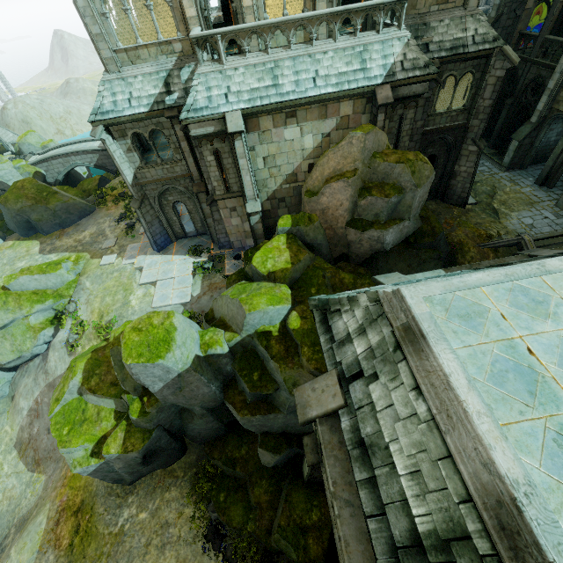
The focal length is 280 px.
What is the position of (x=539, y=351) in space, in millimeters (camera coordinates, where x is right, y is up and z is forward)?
(3499, -948, 3814)

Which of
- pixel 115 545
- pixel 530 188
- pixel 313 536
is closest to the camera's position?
pixel 313 536

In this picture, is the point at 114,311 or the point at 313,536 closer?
the point at 313,536

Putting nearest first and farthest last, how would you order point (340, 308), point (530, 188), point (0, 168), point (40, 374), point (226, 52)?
point (340, 308)
point (226, 52)
point (40, 374)
point (530, 188)
point (0, 168)

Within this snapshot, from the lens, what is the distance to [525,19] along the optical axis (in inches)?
812

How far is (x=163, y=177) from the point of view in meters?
16.8

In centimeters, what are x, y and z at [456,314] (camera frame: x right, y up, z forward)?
(269, -51, 433)

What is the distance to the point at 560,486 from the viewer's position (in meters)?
2.90

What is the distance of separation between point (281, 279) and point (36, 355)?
63.8 ft

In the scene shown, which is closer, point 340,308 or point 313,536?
point 340,308

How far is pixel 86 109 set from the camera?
66.6 metres

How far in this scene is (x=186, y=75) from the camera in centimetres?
1396

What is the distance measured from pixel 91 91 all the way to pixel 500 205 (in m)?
89.8

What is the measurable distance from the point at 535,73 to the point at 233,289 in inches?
1062

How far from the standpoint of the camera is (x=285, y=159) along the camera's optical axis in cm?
1502

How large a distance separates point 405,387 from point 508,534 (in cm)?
172

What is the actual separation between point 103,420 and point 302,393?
35.2ft

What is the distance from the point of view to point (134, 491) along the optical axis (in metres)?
13.9

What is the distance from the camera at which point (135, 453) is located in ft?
34.5

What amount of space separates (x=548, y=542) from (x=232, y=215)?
16744 mm

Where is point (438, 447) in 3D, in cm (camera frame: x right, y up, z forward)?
(200, -211, 358)

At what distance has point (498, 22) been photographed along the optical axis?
67.8 ft

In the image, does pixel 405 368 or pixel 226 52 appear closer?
pixel 405 368
